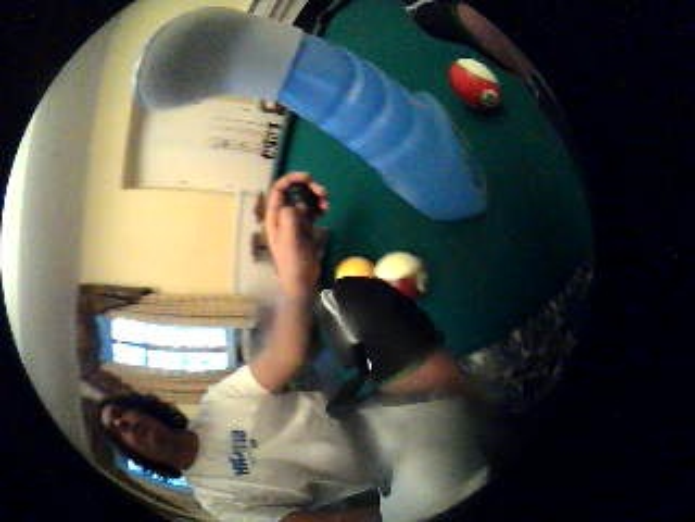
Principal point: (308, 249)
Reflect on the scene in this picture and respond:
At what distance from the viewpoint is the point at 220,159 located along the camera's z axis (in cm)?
219.0

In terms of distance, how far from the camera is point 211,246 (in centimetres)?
222.4

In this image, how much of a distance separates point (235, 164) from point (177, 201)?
1.044 m

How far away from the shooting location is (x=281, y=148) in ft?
2.110

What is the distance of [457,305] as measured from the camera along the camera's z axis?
0.400ft

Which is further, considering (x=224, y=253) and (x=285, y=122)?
(x=224, y=253)

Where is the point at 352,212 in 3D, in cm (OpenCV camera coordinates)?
(7.7, -6.4, 27.8)

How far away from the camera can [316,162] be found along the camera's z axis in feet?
1.354

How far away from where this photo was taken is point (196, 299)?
2027 mm

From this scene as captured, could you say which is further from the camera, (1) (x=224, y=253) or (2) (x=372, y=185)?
(1) (x=224, y=253)

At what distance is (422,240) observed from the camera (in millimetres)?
165

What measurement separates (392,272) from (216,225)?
8.424ft

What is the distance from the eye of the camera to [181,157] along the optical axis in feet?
6.298

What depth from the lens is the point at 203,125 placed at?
188.1 cm

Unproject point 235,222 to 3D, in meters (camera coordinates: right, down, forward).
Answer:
(-1.058, -0.390, 2.332)

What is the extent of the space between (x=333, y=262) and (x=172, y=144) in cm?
299.8

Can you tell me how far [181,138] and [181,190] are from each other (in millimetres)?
827

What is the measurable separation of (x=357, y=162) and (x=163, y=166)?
9.677 ft

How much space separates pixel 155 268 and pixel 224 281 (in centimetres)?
105.6

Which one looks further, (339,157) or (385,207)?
(339,157)

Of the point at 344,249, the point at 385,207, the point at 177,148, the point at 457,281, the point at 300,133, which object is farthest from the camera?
the point at 177,148

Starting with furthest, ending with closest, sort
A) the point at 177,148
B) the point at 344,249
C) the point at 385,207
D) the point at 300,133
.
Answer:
the point at 177,148 → the point at 300,133 → the point at 344,249 → the point at 385,207

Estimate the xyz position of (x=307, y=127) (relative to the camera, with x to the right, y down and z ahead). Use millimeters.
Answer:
(-2, -412, 487)
